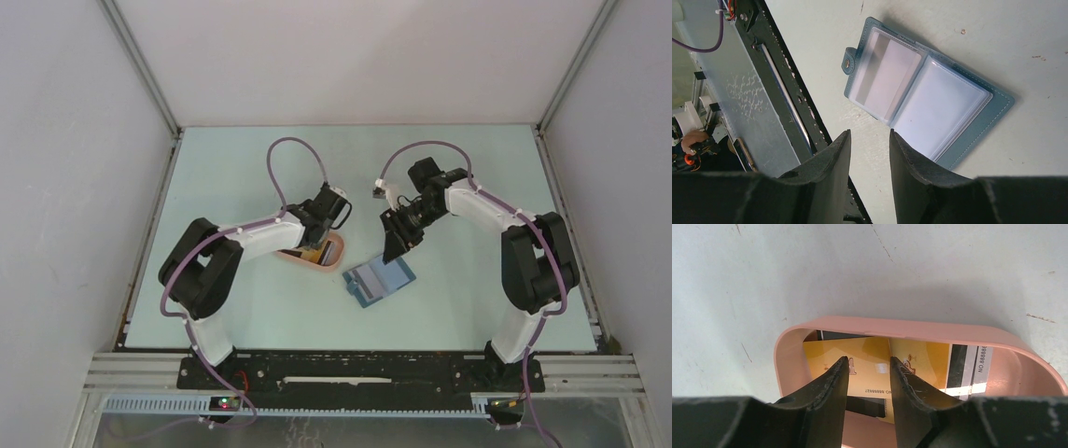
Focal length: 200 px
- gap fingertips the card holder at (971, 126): 9.7 cm
